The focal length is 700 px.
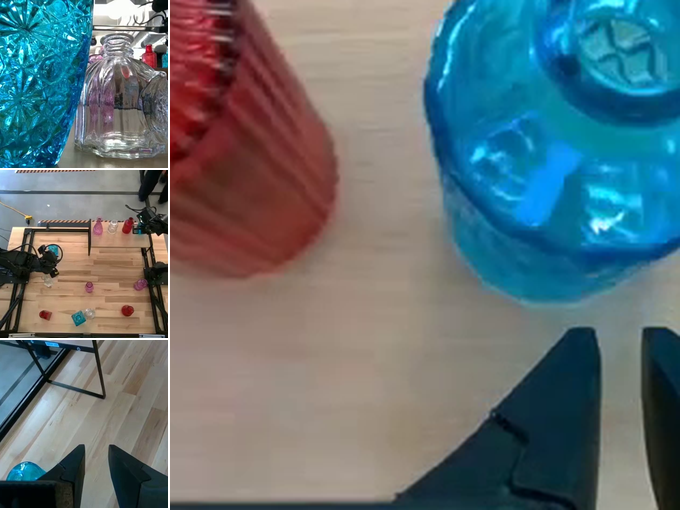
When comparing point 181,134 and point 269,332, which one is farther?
point 269,332

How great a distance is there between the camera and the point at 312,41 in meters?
0.213

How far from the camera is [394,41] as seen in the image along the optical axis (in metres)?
0.211

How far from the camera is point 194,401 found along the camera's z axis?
0.201 m

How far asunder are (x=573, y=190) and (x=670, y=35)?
2.6 cm

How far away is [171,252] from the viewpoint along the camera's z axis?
6.23 inches

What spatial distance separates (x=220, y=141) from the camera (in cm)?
12.6

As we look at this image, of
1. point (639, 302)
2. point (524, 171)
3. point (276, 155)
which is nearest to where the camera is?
point (524, 171)

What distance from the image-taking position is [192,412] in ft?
0.659

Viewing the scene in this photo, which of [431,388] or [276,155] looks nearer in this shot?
[276,155]

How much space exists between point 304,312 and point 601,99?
0.128 m

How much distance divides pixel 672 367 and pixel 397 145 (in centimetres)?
13.7

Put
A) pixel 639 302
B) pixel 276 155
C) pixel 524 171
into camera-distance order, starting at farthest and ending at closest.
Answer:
1. pixel 639 302
2. pixel 276 155
3. pixel 524 171

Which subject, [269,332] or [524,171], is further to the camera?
[269,332]

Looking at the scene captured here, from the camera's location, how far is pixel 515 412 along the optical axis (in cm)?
7.5

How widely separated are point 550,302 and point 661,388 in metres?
0.109

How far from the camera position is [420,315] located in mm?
199

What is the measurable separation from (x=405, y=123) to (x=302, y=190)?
45mm

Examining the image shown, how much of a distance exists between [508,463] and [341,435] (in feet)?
0.455

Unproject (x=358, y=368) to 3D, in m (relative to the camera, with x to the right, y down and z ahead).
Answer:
(-0.017, 0.031, 0.199)

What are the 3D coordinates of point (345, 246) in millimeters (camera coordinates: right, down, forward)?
(-21, -3, 204)

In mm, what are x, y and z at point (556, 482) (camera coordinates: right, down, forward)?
(11, 20, 60)

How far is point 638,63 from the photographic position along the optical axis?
0.300ft
